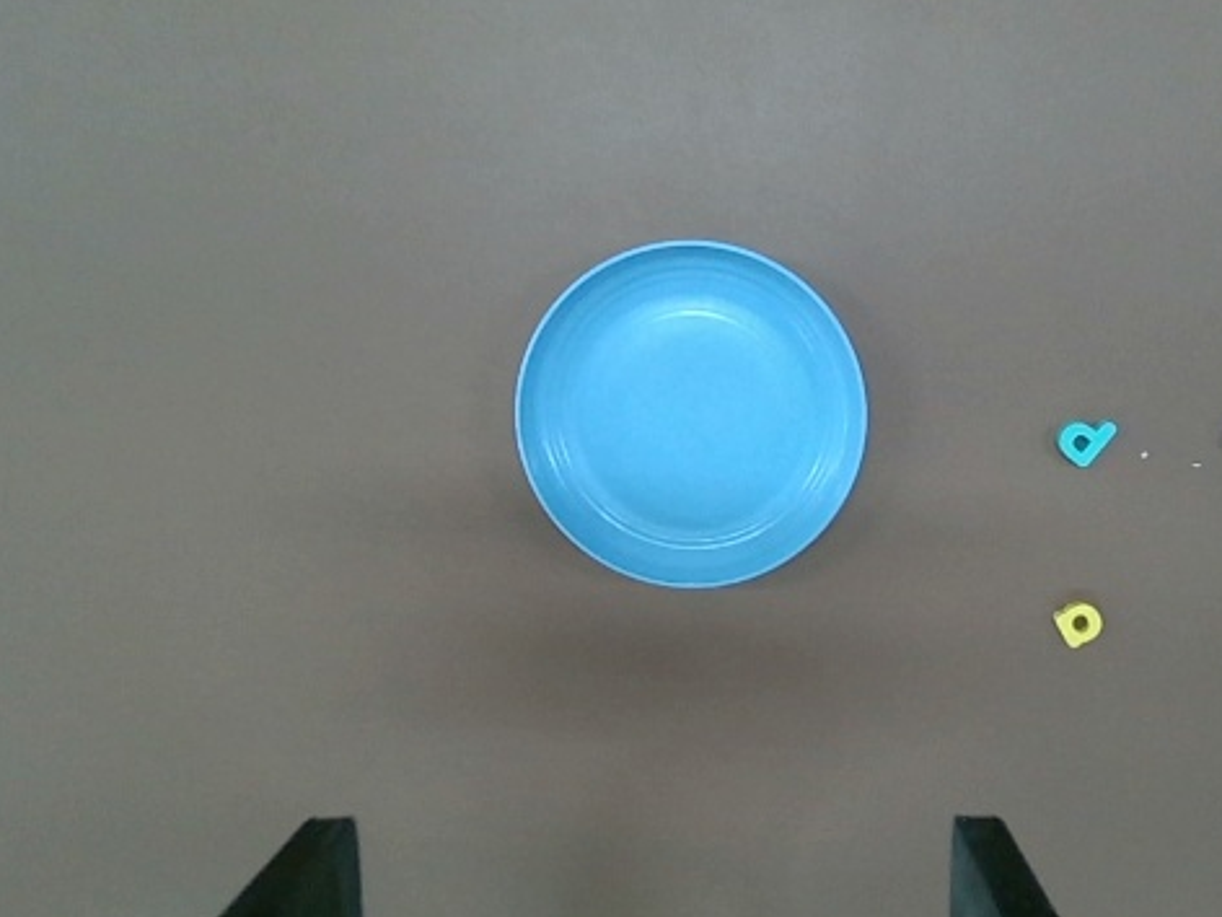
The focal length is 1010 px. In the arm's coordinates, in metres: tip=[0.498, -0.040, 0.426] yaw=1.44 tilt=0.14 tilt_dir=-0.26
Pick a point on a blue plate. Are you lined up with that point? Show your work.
Blue plate: pixel (689, 376)
Going straight down, the gripper lands at: (717, 402)
Gap right in the image ≈ -0.015 m
Gap up in the image ≈ 0.015 m
Image right, in the arm's axes = (cos(yaw), sin(yaw)) = (cos(1.44), sin(1.44)) = (0.130, 0.991)
Image up, in the arm's axes = (-sin(yaw), cos(yaw)) = (-0.991, 0.130)
Move = gap right × image right + gap up × image up = -0.015 × (0.130, 0.991) + 0.015 × (-0.991, 0.130) = (-0.017, -0.013) m
New position = tip + move = (0.498, -0.040) + (-0.017, -0.013) = (0.481, -0.053) m
Distance to move = √((-0.017)² + (-0.013)²) = 0.021 m
Lined up (within 0.02 m)? 0.021 ≥ 0.02, so no
